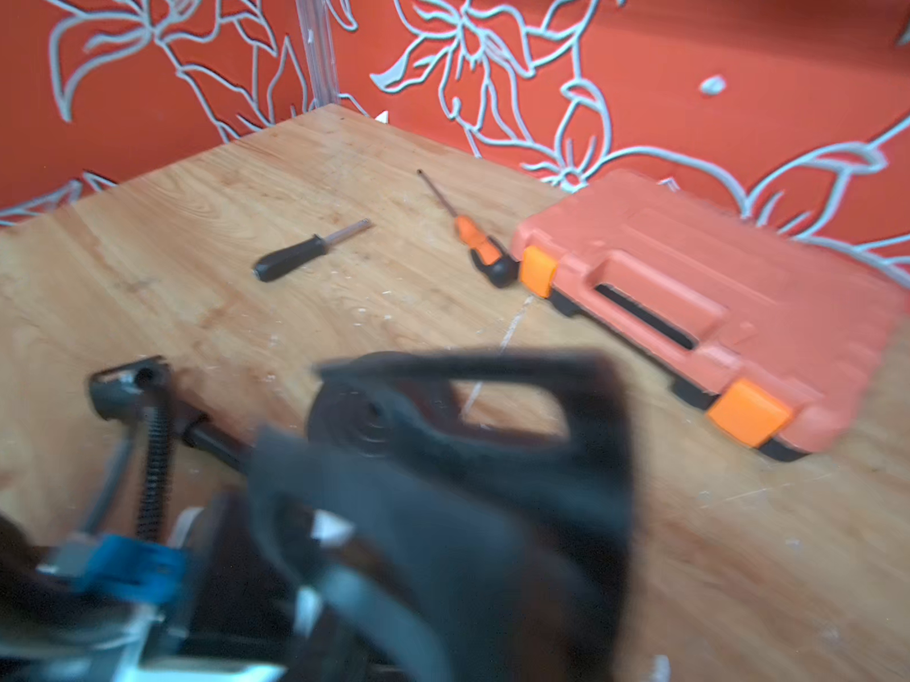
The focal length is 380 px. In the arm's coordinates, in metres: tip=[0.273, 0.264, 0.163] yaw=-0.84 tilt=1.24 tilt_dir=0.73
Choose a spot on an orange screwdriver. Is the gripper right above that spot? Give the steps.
Orange screwdriver: pixel (492, 259)
Where the gripper would land: (435, 648)
Error right in the image ≈ 0.053 m
Error up in the image ≈ 0.282 m
Image right, in the arm's axes = (cos(yaw), sin(yaw)) = (cos(-0.84), sin(-0.84)) = (0.667, -0.745)
Image up, in the arm's axes = (-sin(yaw), cos(yaw)) = (0.745, 0.667)
Move = error right × image right + error up × image up = 0.053 × (0.667, -0.745) + 0.282 × (0.745, 0.667) = (0.245, 0.149) m
Target = tip + move = (0.273, 0.264) + (0.245, 0.149) = (0.518, 0.413) m
Distance to move = √(0.245² + 0.149²) = 0.287 m
Lined up (within 0.02 m)? 0.287 ≥ 0.02, so no
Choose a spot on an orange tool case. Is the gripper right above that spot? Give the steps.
Orange tool case: pixel (769, 320)
Where the gripper would land: (435, 648)
Error right in the image ≈ 0.248 m
Error up in the image ≈ 0.178 m
Image right, in the arm's axes = (cos(yaw), sin(yaw)) = (cos(-0.84), sin(-0.84)) = (0.667, -0.745)
Image up, in the arm's axes = (-sin(yaw), cos(yaw)) = (0.745, 0.667)
Move = error right × image right + error up × image up = 0.248 × (0.667, -0.745) + 0.178 × (0.745, 0.667) = (0.298, -0.066) m
Target = tip + move = (0.273, 0.264) + (0.298, -0.066) = (0.571, 0.198) m
Distance to move = √(0.298² + (-0.066)²) = 0.305 m
Lined up (within 0.02 m)? 0.305 ≥ 0.02, so no
